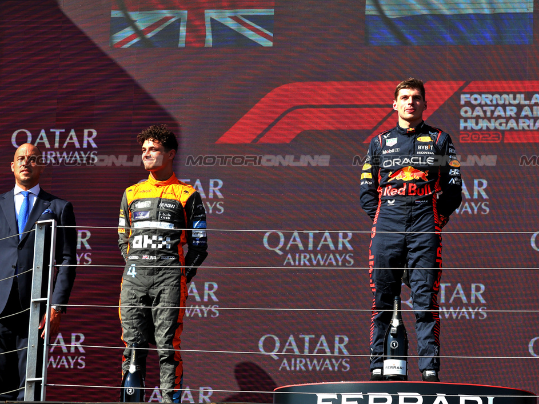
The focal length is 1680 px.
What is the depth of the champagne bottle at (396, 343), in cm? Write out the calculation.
Opposite edges: (396, 296), (395, 380)
Real size ≈ 35.7 cm
Size in pixels = sqrt((396 - 395)^2 + (380 - 296)^2) = 84 px
Distance from the camera = focal length * real size / size in pixels = 1680 * 35.7 / 84 = 714.0 cm
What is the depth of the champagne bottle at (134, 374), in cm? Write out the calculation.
Opposite edges: (133, 346), (133, 402)
Real size ≈ 24.7 cm
Size in pixels = 402 - 346 = 56 px
Distance from the camera = focal length * real size / size in pixels = 1680 * 24.7 / 56 = 741.0 cm
